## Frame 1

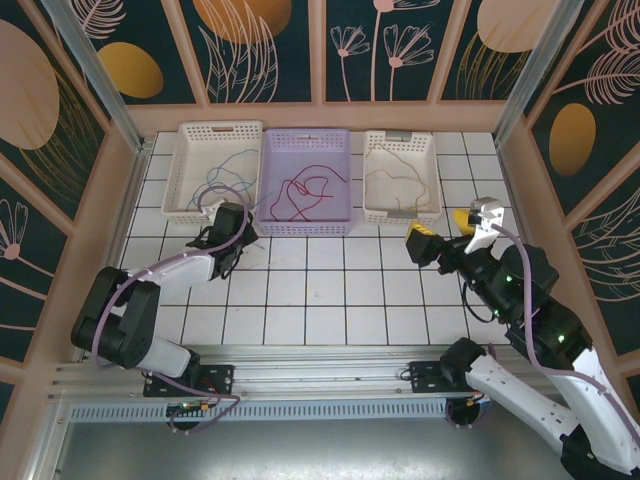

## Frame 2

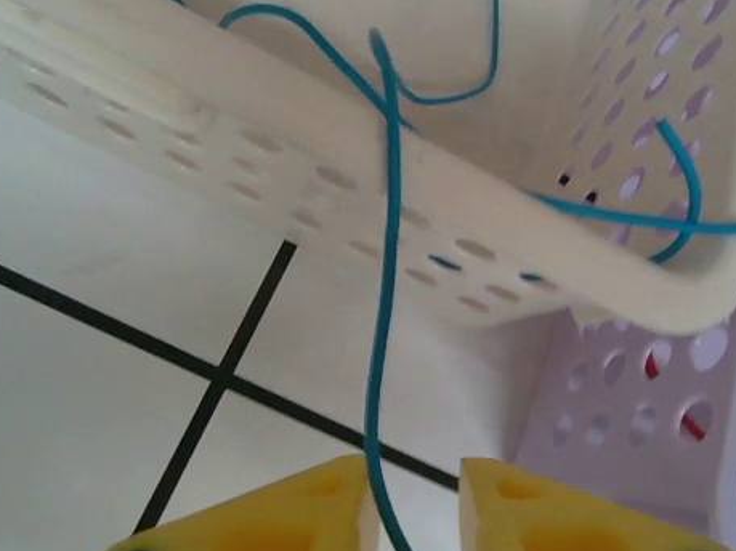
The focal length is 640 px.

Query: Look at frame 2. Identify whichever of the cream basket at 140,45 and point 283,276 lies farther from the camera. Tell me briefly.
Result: Point 283,276 is deeper.
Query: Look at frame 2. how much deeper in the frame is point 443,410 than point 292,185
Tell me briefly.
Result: Close to 4.1 cm.
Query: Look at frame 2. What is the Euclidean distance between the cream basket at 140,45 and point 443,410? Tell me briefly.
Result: My estimate is 11.8 cm.
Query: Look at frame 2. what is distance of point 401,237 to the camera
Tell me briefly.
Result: Maybe 12.6 cm.
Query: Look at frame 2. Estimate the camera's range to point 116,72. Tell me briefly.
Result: Estimated at 10.9 cm.
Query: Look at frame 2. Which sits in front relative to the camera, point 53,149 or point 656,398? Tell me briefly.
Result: Point 656,398 is in front.
